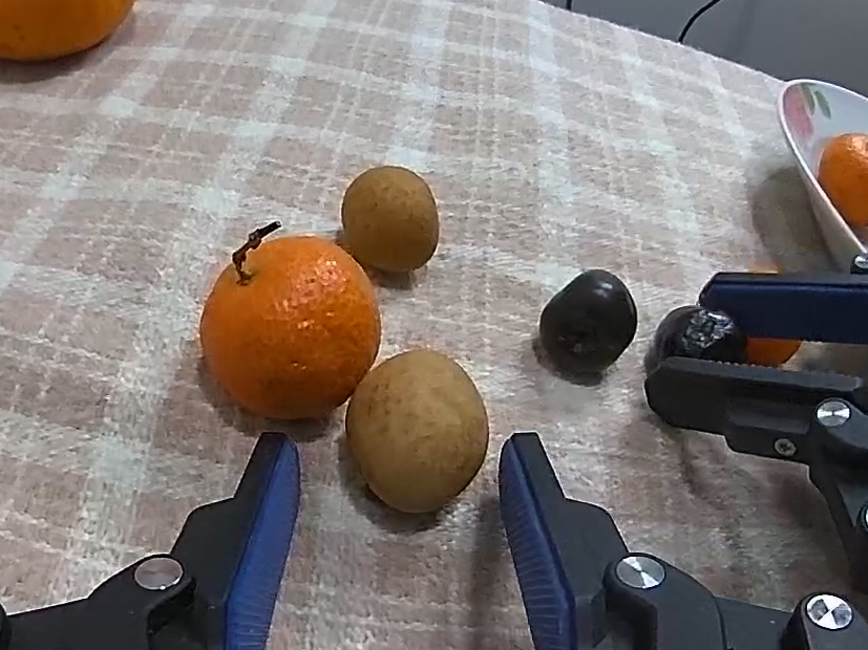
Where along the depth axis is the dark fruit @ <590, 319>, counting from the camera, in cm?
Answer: Approx. 14.6 cm
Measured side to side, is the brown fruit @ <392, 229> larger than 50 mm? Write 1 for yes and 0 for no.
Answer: 0
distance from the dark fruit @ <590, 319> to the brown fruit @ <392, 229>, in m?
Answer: Approx. 0.052 m
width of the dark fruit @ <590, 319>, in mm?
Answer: Approx. 25 mm
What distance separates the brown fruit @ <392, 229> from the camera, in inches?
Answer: Approx. 6.1 in
